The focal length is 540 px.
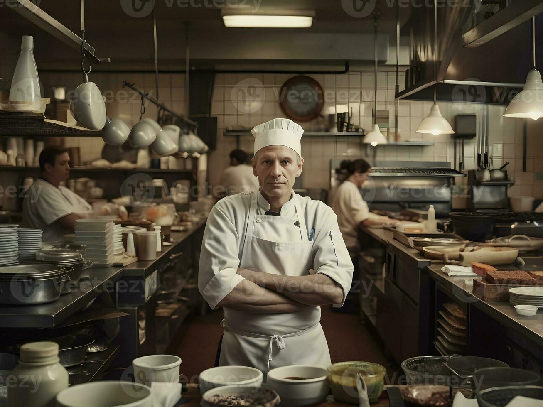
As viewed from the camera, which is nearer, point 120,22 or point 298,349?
point 298,349

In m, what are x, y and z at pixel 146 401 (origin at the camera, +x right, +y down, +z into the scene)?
(-0.29, 0.47, 1.28)

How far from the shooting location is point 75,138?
838cm

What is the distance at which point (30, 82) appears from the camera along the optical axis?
2.45 metres

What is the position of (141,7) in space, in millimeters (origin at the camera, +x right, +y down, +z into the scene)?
(-1419, -2135, 5885)

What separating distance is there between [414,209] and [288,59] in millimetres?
3027

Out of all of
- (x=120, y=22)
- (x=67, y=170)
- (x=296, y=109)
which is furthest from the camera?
(x=296, y=109)

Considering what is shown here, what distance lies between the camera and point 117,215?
5.78 meters

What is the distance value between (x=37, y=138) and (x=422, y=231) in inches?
225

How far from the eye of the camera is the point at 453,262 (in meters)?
3.56

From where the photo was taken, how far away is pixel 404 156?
8.58 m

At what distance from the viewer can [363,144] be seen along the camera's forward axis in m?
8.54

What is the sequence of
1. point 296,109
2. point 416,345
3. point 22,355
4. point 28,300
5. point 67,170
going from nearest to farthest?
point 22,355
point 28,300
point 416,345
point 67,170
point 296,109

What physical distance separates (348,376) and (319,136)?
7.09m

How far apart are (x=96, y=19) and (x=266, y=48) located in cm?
214

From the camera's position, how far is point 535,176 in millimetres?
8437

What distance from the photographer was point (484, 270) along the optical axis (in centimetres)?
294

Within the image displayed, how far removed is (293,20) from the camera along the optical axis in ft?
20.3

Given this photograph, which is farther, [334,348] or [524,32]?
[334,348]

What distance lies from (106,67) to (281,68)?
8.67ft

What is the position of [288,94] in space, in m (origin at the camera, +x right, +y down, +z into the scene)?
(0.27, -1.70, 8.45)

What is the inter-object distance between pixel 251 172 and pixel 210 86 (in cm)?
200

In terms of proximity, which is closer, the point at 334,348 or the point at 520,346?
the point at 520,346
